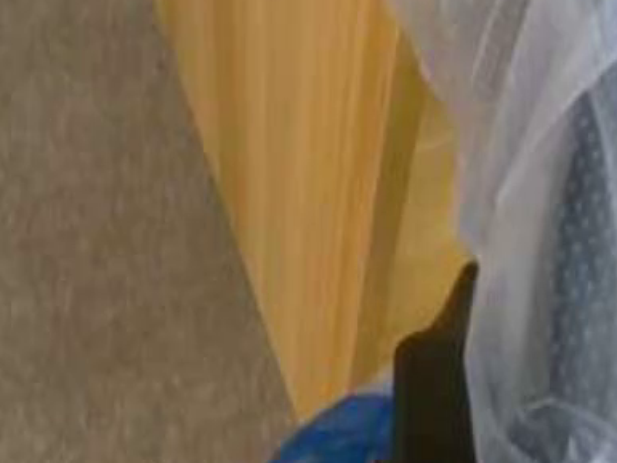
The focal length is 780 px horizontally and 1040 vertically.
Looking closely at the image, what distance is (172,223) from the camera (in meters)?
0.598

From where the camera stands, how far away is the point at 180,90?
666 mm

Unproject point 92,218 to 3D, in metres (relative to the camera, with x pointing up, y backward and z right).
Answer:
(0.005, -0.595, -0.152)

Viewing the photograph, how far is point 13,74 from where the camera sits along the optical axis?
661mm

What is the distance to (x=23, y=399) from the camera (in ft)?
1.711

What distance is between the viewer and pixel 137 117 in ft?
2.122

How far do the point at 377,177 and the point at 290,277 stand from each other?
6.08 inches

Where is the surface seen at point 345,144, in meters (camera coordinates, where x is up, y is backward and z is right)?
(0.028, -0.347, 0.017)

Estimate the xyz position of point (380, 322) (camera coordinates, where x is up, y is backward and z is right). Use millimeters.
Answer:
(-33, -374, 35)

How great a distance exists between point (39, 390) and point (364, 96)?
30.6 centimetres

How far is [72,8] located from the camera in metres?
0.704

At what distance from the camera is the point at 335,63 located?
34.1cm

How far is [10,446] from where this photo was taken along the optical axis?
0.506m

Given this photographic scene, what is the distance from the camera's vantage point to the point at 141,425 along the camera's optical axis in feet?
1.693
